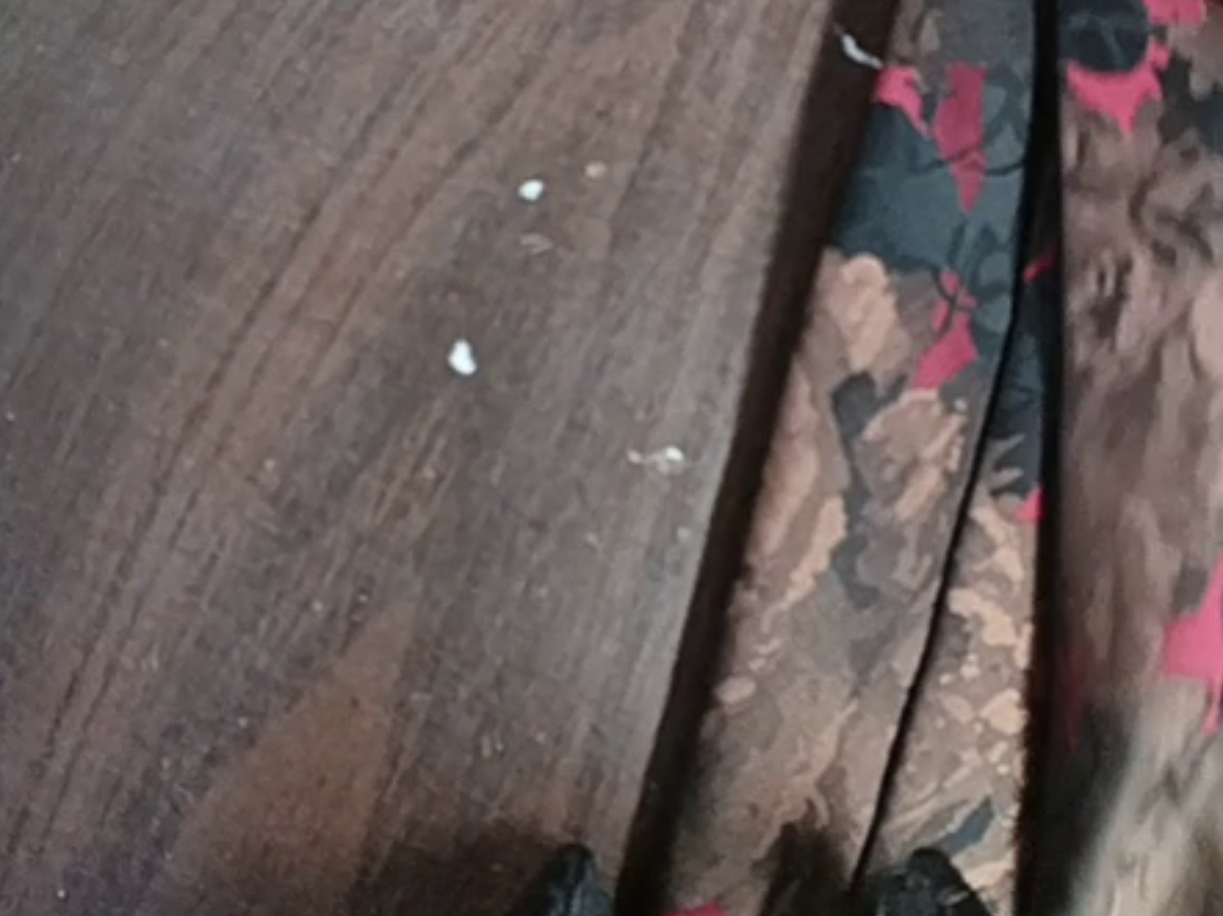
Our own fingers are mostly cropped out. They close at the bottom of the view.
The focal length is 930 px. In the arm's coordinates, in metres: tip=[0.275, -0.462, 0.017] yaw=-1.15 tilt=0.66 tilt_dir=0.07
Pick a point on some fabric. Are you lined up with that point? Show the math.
Fabric: at (1025, 499)
Spot straight below the gripper: (739, 882)
Gap right in the picture ≈ 0.034 m
Gap up in the picture ≈ 0.045 m
Picture right, in the arm's axes = (cos(yaw), sin(yaw)) = (cos(-1.15), sin(-1.15)) = (0.408, -0.913)
Picture up, in the arm's axes = (-sin(yaw), cos(yaw)) = (0.913, 0.408)
Move = gap right * picture right + gap up * picture up = 0.034 * (0.408, -0.913) + 0.045 * (0.913, 0.408) = (0.055, -0.013) m
New position = tip + move = (0.275, -0.462) + (0.055, -0.013) = (0.330, -0.475) m
Length of the move = sqrt(0.055^2 + (-0.013)^2) = 0.057 m
Lined up (within 0.02 m)? 0.057 >= 0.02, so no
